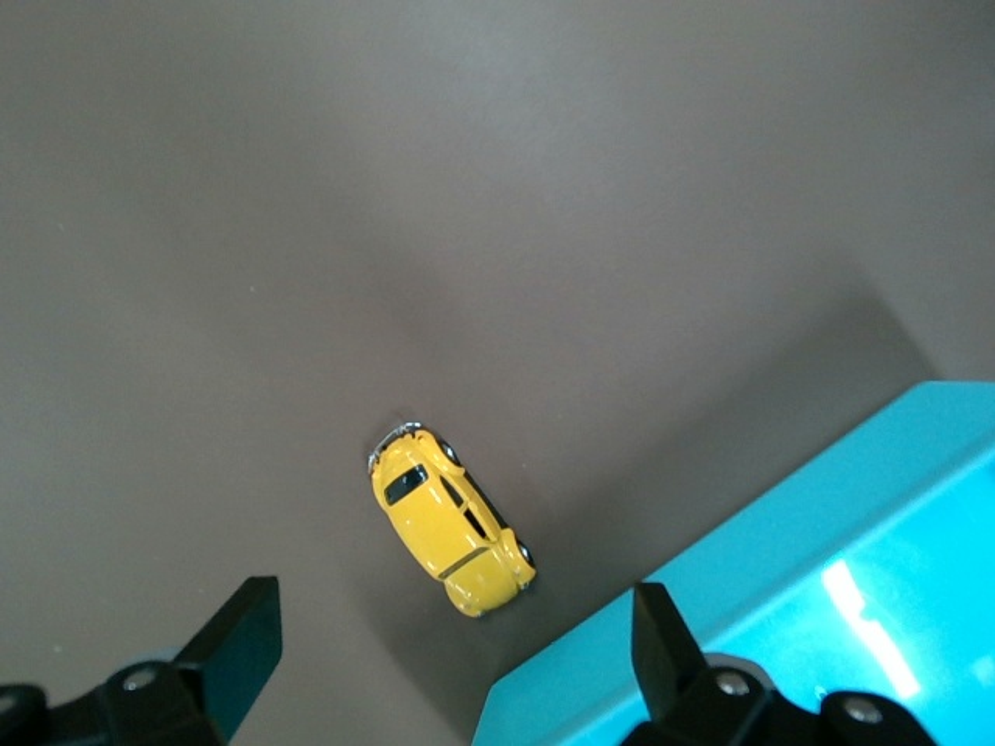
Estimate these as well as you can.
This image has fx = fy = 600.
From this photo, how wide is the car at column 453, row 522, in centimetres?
4.8

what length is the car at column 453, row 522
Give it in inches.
4.4

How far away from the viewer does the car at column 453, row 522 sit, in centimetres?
30.5

